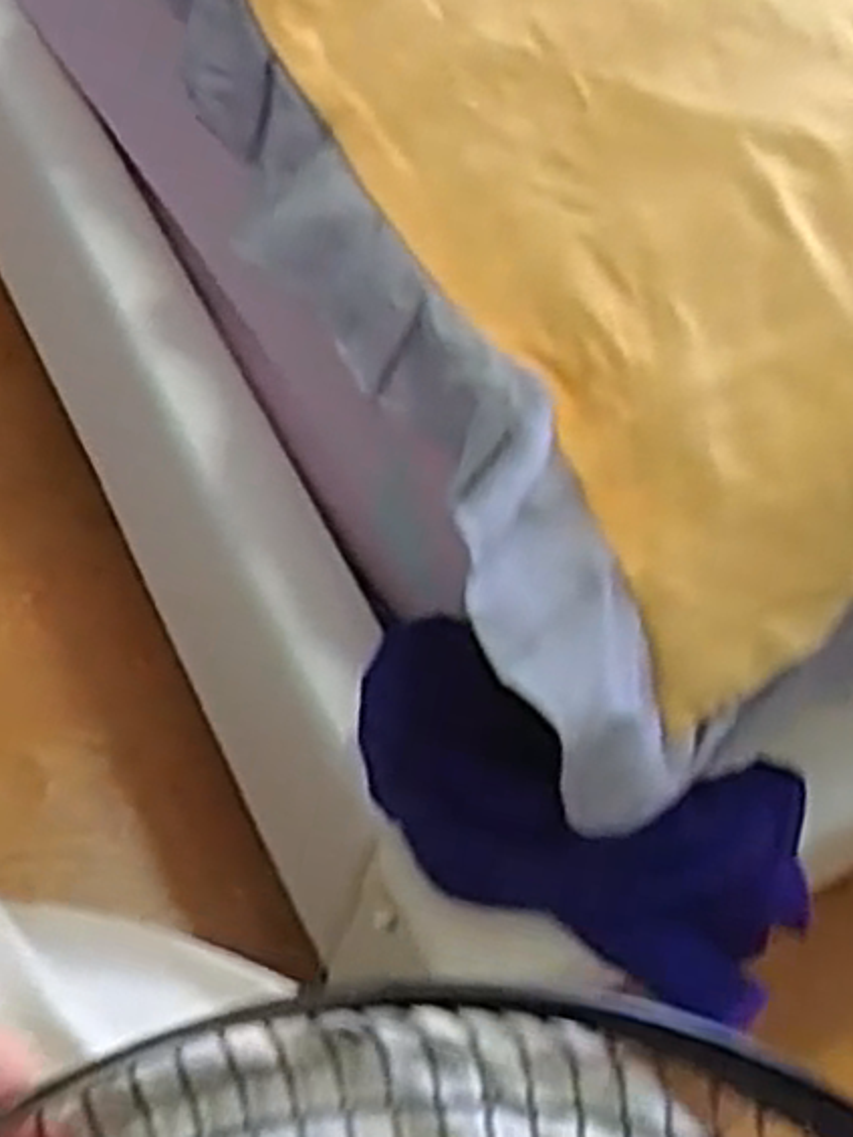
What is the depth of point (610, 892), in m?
0.428
